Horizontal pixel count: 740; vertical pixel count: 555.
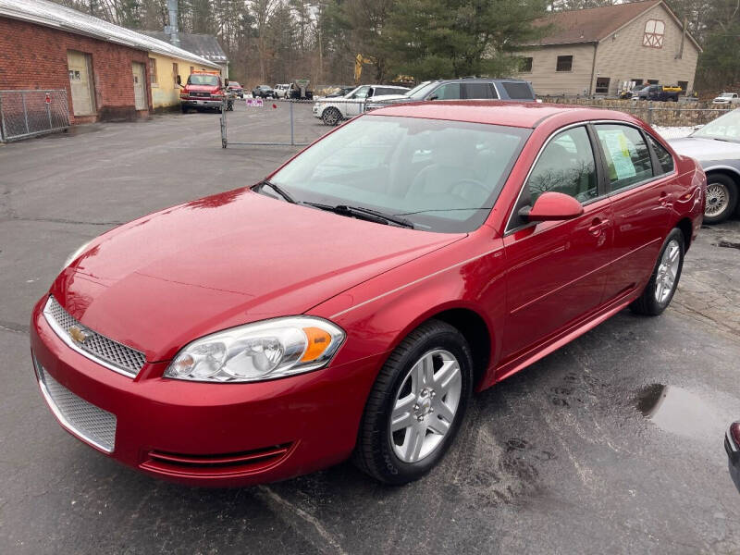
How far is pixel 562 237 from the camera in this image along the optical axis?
10.5 ft

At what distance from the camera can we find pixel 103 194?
8820mm

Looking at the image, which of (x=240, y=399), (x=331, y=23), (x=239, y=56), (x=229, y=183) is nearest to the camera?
(x=240, y=399)

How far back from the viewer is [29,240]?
20.6 feet

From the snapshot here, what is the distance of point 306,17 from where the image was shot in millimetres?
75875

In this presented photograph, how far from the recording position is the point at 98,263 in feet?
8.93

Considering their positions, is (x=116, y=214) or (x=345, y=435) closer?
(x=345, y=435)

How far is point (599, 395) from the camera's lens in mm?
3523

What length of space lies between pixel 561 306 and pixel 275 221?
5.61 ft

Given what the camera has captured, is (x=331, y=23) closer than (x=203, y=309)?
No

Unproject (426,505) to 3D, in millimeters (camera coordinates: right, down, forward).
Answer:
(246, 985, 2502)

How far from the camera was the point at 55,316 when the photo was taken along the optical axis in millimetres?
2549

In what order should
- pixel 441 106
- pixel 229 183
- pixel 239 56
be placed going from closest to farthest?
pixel 441 106 < pixel 229 183 < pixel 239 56

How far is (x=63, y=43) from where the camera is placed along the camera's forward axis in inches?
784

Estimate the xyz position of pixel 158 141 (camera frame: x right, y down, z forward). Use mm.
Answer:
(-5974, -3830, 16375)

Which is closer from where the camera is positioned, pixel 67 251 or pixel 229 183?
pixel 67 251

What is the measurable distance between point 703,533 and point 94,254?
3012mm

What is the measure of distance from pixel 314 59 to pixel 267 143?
6341 centimetres

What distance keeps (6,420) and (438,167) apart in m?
2.65

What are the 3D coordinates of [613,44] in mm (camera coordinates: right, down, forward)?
(19800, -18898, 47062)

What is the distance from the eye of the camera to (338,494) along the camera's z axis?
2541 mm

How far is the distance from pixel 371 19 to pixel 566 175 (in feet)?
136

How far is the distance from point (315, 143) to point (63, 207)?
5444mm
